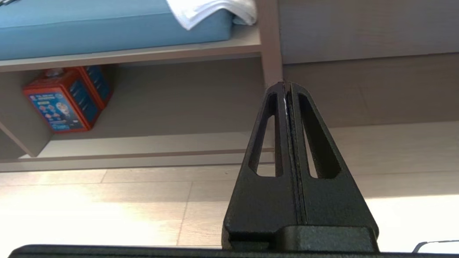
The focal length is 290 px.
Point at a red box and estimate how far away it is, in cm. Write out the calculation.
Pixel: (58, 94)
Opposite edges: (45, 74), (85, 130)
Span in the image = √((85 - 45)² + (130 - 74)²) = 69 px
Actual span ≈ 21.8 cm
Distance from the camera = focal length · actual span / span in the image = 290 · 21.8 / 69 = 91.6 cm
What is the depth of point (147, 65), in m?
1.224
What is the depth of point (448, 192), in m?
0.766
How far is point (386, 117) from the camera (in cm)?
98.4
